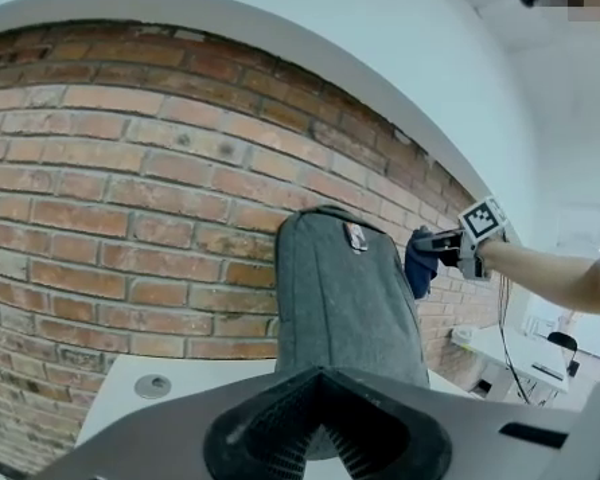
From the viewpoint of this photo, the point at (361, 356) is 218 millimetres away.
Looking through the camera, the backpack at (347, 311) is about 260 millimetres away.
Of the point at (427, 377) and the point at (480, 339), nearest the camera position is the point at (427, 377).
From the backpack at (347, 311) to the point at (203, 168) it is 357 millimetres.
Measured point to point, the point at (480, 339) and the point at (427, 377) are 876 millimetres apart.
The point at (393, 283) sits 341 millimetres from the camera.
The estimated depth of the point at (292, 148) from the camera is 433 millimetres.
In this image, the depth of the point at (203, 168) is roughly 367 millimetres.
